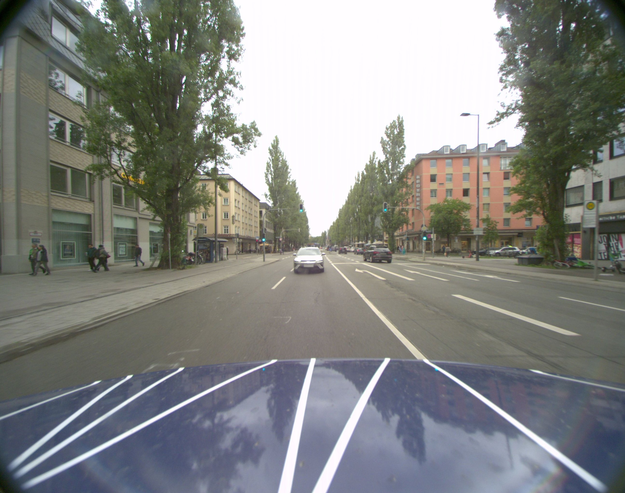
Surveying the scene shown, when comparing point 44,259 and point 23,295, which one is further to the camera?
point 44,259

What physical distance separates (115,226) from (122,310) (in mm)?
18257

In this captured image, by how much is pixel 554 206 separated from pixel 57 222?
109ft

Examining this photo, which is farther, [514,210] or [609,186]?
[609,186]

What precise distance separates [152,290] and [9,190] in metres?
12.8

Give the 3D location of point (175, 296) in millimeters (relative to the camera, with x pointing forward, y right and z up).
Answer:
(7541, -4740, -1649)

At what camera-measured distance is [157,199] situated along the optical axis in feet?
45.8

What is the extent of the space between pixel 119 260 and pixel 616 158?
42.2 m

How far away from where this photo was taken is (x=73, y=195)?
55.4ft

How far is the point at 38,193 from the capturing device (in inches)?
538

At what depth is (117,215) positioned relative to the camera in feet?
62.7

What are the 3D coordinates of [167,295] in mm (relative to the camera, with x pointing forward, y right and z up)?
(7961, -5298, -1673)

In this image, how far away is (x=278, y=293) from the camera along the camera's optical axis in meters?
7.98

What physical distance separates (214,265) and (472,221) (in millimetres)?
45078

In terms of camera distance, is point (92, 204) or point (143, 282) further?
point (92, 204)

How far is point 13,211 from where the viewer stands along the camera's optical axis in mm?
12759

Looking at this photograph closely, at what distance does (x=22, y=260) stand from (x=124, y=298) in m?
11.8

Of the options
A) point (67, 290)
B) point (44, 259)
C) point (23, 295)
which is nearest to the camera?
point (23, 295)

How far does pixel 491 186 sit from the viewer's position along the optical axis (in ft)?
135

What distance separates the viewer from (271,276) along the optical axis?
12.4 meters

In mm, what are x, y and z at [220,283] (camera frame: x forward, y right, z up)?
(10732, -4545, -1670)

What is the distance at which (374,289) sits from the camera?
26.3 feet

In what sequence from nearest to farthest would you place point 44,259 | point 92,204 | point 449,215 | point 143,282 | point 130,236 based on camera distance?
point 143,282 → point 44,259 → point 92,204 → point 130,236 → point 449,215
